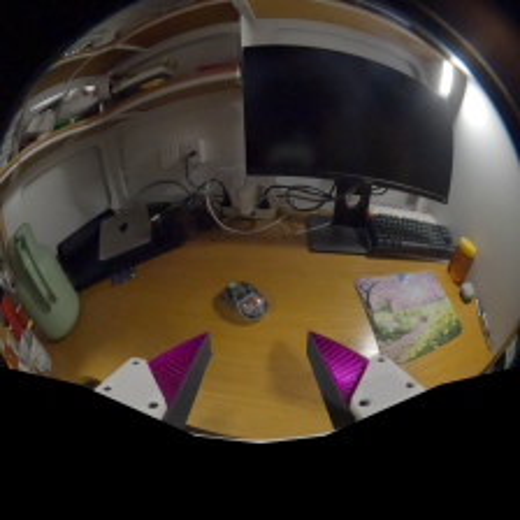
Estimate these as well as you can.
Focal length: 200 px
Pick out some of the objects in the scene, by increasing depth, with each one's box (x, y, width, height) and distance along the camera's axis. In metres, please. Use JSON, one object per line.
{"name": "floral mouse pad", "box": [355, 272, 107, 92], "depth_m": 0.315}
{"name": "computer mouse", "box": [218, 281, 51, 42], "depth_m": 0.352}
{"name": "black keyboard", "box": [369, 214, 86, 46], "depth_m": 0.452}
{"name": "white power strip", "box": [223, 183, 53, 38], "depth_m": 0.573}
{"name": "white wall socket", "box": [176, 139, 31, 23], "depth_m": 0.598}
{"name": "white wall socket", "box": [160, 146, 16, 21], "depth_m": 0.609}

